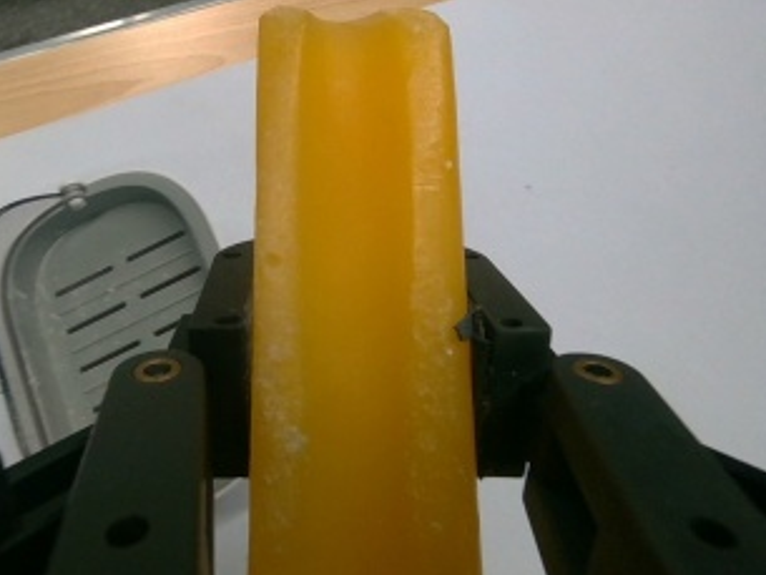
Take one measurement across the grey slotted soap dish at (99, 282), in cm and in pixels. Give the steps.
Real size ≈ 9.1 cm
Opposite edges: (3, 372), (181, 188)
Size in pixels = sqrt((181 - 3)^2 + (372 - 188)^2) = 256 px
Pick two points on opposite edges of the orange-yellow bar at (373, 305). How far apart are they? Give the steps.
Real size ≈ 3.2 cm
Opposite edges: (254, 305), (465, 305)
Size in pixels = 465 - 254 = 211 px
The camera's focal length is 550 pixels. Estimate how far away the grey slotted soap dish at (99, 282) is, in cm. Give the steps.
Distance from the camera = focal length * real size / size in pixels = 550 * 9.1 / 256 = 19.6 cm
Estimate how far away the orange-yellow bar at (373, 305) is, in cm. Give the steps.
Distance from the camera = focal length * real size / size in pixels = 550 * 3.2 / 211 = 8.3 cm
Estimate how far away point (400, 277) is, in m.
0.084
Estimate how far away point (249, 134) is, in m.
0.278
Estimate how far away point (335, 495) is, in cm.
7.6
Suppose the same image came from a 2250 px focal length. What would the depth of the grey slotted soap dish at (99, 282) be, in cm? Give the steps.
Distance from the camera = focal length * real size / size in pixels = 2250 * 9.1 / 256 = 80.0 cm
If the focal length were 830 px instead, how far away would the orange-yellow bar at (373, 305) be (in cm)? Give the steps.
Distance from the camera = focal length * real size / size in pixels = 830 * 3.2 / 211 = 12.6 cm
